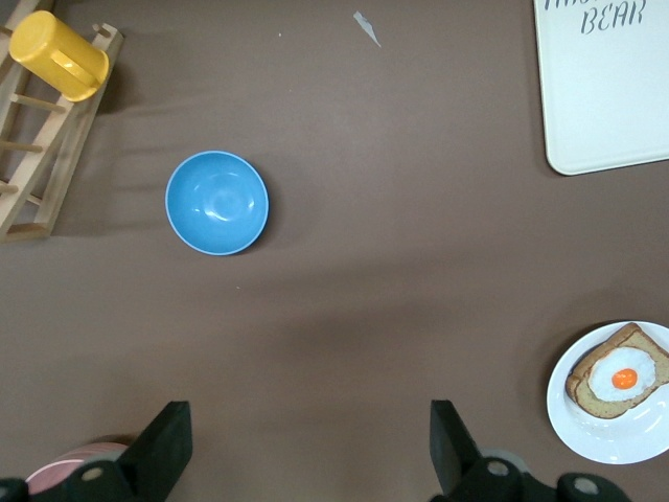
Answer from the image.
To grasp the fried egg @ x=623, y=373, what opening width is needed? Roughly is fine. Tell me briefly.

Just about 0.09 meters.

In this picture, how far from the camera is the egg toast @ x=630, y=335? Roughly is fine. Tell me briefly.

Somewhere near 0.55 meters.

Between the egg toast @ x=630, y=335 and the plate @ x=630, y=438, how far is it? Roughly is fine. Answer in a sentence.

That's roughly 0.18 meters.

